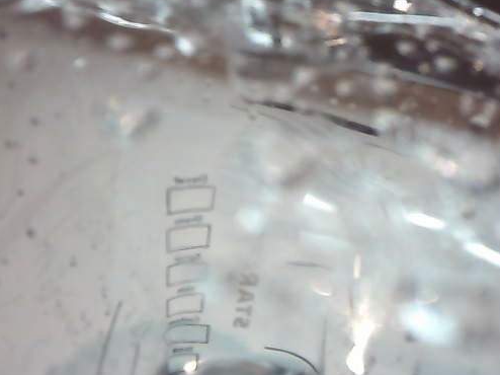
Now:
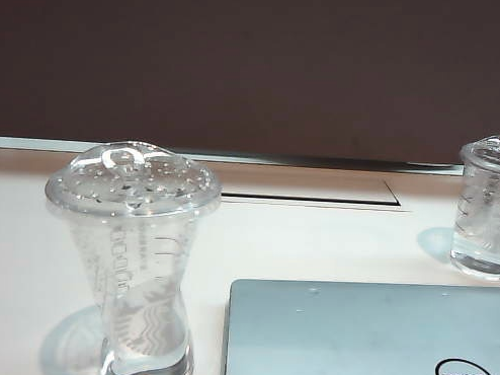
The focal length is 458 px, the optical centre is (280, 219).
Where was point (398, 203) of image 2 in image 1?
out of view
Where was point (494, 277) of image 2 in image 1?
out of view
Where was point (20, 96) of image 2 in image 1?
out of view
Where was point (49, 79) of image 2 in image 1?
out of view
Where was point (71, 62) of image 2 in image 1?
out of view
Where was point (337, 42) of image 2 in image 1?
out of view
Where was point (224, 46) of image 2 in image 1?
out of view
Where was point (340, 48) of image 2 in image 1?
out of view
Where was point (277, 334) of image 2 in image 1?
out of view
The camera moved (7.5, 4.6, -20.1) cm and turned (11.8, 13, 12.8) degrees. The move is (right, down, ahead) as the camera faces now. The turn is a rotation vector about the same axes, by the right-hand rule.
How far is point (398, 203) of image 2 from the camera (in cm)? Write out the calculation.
In image 1: out of view, so can't triangulate
Depth by eye ≈ 64.4 cm
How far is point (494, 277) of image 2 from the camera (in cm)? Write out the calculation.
In image 1: out of view, so can't triangulate
Depth by eye ≈ 47.7 cm
